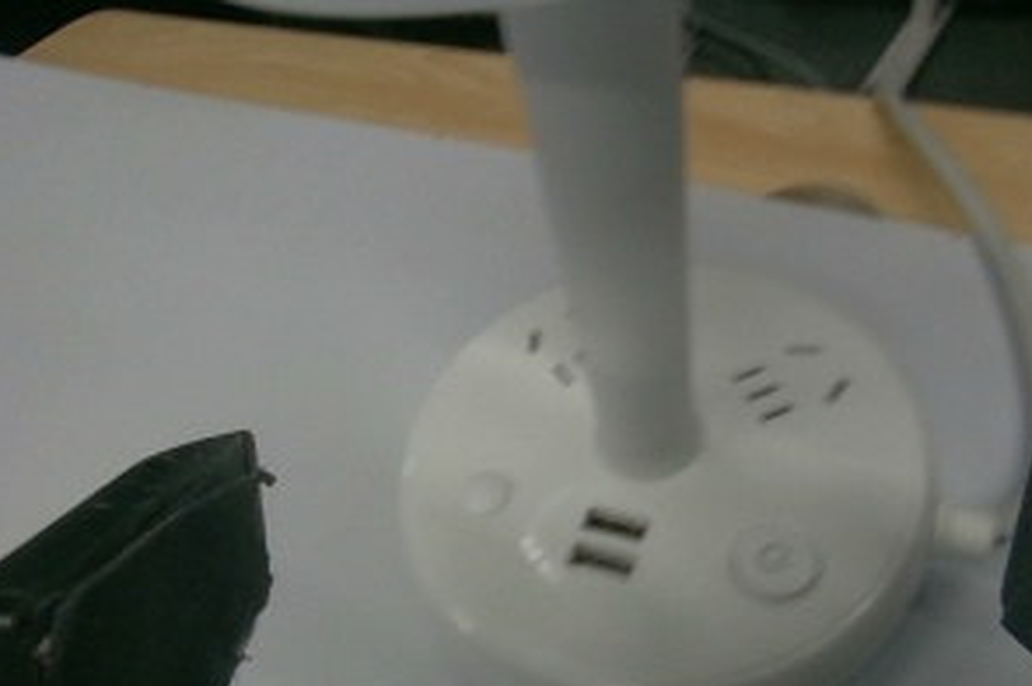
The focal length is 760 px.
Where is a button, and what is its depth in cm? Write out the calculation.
Position in the image: (774, 561)
Edge pixels: (744, 536), (801, 593)
Size in pixels = √((801 - 744)² + (593 - 536)²) = 81 px
Physical size ≈ 1.5 cm
Distance = focal length · physical size / size in pixels = 760 · 1.5 / 81 = 14.1 cm
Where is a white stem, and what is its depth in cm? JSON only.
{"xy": [596, 47], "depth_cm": 9.4}
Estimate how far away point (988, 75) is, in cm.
136.6
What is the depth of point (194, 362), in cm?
25.8
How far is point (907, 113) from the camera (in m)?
0.286
